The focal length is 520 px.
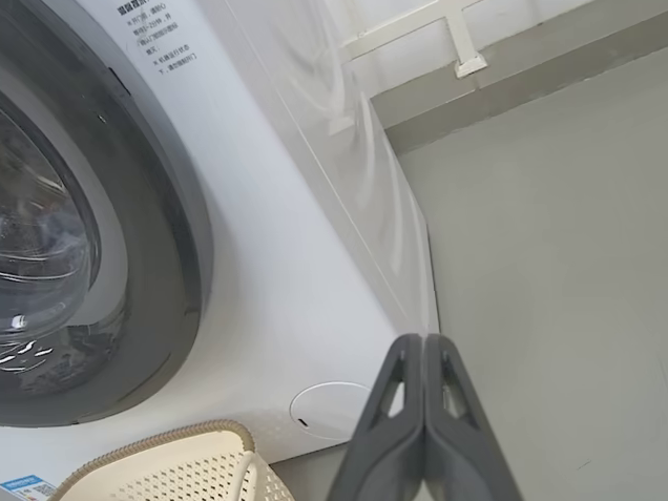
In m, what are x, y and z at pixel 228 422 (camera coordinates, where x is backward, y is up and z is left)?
(-0.542, -0.178, 0.107)

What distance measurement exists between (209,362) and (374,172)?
273 millimetres

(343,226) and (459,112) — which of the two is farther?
(459,112)

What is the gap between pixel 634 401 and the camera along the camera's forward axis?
452 mm

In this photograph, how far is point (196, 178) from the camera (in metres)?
0.396

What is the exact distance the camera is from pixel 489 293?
66.7 cm

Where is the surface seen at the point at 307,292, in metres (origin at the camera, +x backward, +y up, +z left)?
(-0.452, -0.037, 0.022)

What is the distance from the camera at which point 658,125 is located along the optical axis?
0.754 meters

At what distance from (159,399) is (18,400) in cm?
12.4

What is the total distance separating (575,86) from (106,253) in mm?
916

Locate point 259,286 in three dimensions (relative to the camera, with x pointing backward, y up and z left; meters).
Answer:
(-0.453, -0.031, 0.062)

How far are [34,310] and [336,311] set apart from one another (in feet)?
0.936

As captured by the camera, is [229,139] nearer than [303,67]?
Yes

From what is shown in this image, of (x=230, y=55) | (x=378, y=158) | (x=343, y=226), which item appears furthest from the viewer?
(x=378, y=158)

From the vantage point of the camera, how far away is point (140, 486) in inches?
24.24

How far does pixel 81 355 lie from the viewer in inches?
18.74

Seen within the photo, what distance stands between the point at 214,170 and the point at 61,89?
0.353 feet

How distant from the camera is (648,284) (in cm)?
54.5

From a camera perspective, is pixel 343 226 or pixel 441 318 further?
pixel 441 318

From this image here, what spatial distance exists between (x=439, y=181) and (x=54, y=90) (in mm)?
727

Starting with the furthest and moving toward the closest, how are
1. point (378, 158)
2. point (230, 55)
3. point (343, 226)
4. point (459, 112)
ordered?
point (459, 112) > point (378, 158) > point (343, 226) > point (230, 55)

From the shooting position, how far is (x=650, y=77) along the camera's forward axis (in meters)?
0.859

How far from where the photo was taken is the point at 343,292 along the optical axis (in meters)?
0.448
